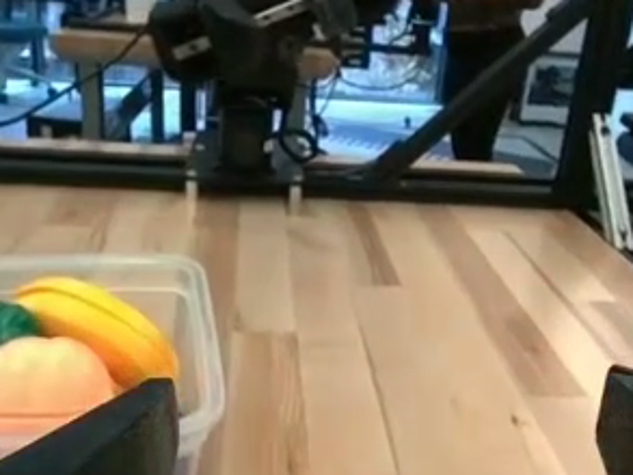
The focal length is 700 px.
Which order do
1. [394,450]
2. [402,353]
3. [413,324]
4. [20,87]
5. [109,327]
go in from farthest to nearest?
[20,87] → [413,324] → [402,353] → [394,450] → [109,327]

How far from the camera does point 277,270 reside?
1.863ft

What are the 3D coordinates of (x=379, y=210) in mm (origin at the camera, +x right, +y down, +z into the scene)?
(65, -27, 731)

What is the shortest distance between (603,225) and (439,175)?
0.192 metres

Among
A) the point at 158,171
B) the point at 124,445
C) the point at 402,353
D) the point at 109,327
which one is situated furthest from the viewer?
the point at 158,171

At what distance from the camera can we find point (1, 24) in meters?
3.781

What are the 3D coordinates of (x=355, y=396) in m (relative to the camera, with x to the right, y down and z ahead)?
(0.023, 0.094, 0.409)

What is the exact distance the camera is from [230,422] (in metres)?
0.376

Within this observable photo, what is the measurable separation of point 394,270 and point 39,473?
523 mm

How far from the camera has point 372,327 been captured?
1.611 ft

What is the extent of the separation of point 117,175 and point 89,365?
1.582 feet

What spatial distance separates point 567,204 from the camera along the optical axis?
2.595ft

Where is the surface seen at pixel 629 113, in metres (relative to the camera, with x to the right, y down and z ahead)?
(1.340, -0.528, 3.018)

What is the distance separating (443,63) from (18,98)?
253.9 centimetres

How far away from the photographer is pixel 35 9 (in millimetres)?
3773

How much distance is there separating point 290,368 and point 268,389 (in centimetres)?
2.9

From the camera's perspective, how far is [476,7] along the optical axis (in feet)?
7.374

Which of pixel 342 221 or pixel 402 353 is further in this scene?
pixel 342 221

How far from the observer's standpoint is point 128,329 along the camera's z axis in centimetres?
34.0

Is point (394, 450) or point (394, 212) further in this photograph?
point (394, 212)

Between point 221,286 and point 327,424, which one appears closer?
point 327,424

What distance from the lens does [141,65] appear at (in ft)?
6.658

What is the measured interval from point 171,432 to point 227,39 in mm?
469
